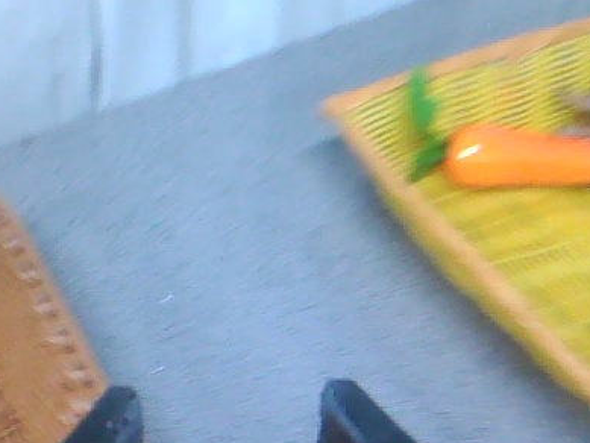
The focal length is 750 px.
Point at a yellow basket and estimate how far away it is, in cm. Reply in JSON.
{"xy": [589, 281], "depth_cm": 47.1}
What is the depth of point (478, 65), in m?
0.521
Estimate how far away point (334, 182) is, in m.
0.533
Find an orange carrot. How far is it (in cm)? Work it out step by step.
Pixel: (484, 153)
Opposite edges: (547, 134), (547, 184)
Apparent size = 184 - 134 = 50 px
Physical size ~ 3.4 cm
Depth = focal length * physical size / apparent size = 750 * 3.4 / 50 = 51.0 cm
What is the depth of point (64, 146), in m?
0.545
